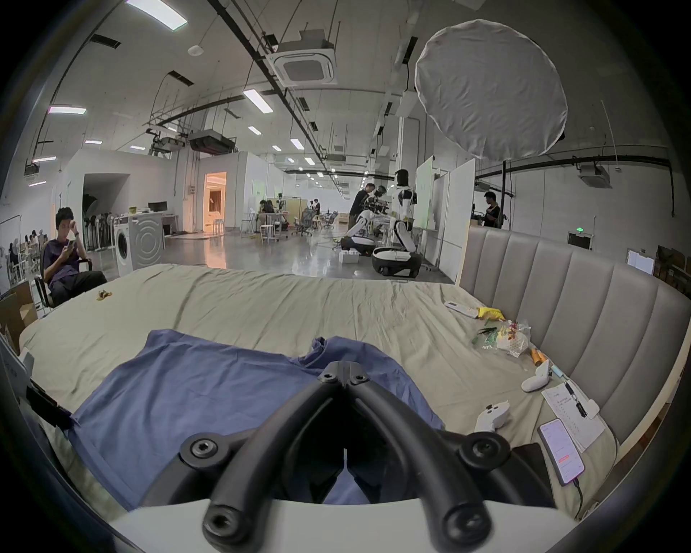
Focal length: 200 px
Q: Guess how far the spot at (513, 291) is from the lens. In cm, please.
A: 60.2
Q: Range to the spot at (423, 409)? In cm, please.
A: 30.1
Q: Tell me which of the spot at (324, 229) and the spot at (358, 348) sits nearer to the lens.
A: spot at (358, 348)
